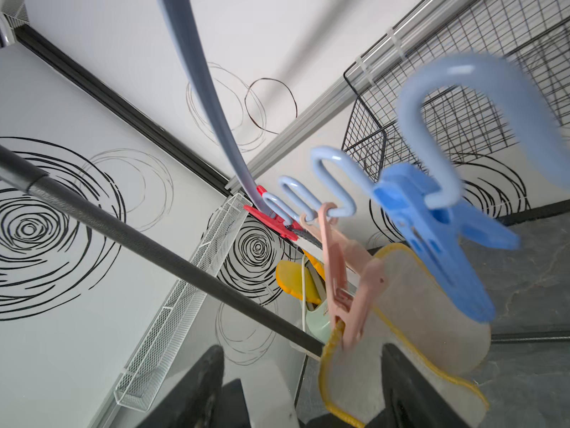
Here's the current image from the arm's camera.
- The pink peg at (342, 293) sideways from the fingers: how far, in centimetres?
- right: 2.2 centimetres
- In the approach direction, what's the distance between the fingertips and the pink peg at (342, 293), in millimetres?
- 42 millimetres
